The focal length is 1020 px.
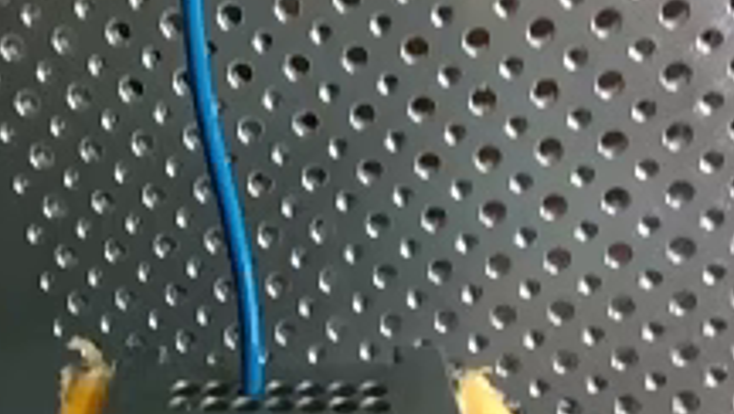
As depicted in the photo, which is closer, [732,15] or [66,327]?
[732,15]

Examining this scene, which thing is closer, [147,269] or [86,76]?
[86,76]

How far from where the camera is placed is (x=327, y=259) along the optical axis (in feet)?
1.223

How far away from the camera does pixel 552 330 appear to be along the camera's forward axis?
1.231 ft

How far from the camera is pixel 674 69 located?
0.347 metres

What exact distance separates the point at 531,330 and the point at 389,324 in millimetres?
51

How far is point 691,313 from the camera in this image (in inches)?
14.54

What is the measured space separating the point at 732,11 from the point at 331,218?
14.4cm

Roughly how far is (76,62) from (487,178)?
0.149 metres

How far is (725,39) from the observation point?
0.339 metres

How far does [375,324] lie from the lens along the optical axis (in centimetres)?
38.0

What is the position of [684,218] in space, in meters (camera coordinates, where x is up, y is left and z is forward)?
(-0.004, -0.106, 0.358)

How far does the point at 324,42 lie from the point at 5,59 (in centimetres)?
11.5

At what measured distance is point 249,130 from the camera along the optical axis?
36.2 cm

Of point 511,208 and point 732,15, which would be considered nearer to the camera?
point 732,15

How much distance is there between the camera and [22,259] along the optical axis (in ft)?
1.255

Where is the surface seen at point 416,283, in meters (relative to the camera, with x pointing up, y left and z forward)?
(-0.028, -0.018, 0.374)
